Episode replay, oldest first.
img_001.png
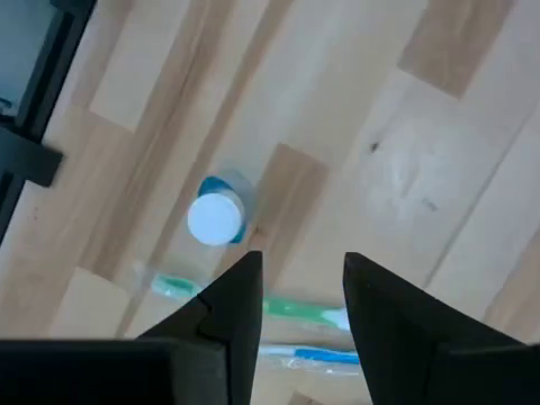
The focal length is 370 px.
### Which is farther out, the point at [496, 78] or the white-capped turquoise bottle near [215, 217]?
point at [496, 78]

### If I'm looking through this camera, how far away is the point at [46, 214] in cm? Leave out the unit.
24.7

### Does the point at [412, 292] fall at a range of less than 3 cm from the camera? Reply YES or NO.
NO

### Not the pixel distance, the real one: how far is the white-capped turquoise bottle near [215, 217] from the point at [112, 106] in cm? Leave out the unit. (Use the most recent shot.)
13.5

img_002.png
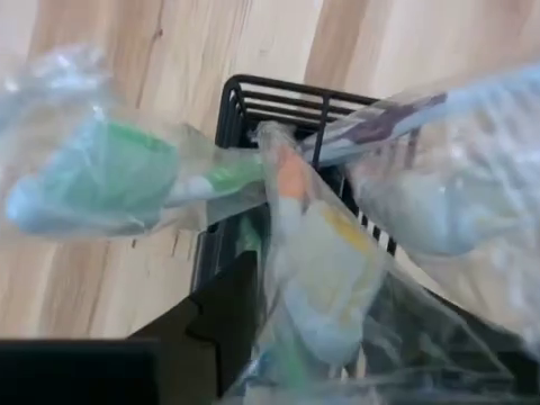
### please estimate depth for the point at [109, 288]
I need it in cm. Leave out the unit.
24.0

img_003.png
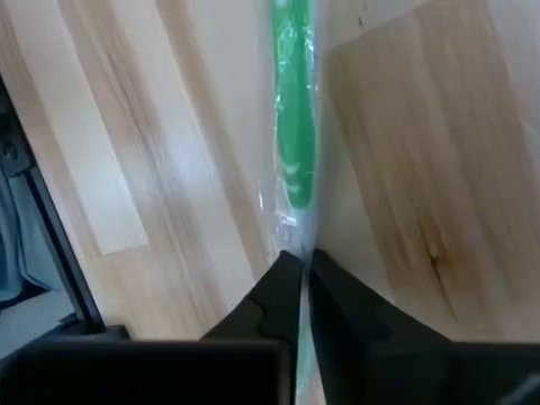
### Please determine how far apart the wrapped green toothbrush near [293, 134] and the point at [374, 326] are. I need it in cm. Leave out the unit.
5.2

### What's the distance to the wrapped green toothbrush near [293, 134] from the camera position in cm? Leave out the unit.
9.5

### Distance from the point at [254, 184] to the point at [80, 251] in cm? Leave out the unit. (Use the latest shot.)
10.2

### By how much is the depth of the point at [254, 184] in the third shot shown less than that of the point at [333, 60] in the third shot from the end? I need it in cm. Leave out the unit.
11.9

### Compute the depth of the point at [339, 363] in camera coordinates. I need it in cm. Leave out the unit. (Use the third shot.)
7.1

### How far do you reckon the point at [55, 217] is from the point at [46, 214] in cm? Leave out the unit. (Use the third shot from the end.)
0.7

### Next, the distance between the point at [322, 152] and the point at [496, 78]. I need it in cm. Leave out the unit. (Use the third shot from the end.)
11.6

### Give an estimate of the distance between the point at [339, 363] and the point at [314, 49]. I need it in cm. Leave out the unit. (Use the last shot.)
7.1

